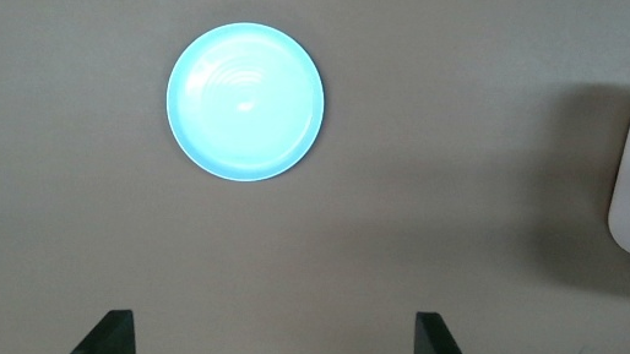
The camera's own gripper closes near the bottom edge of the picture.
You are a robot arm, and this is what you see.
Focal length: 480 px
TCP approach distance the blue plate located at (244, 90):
41.6 centimetres
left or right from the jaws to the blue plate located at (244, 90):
left
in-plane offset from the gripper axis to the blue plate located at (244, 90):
left 6.2 centimetres; up 11.0 centimetres
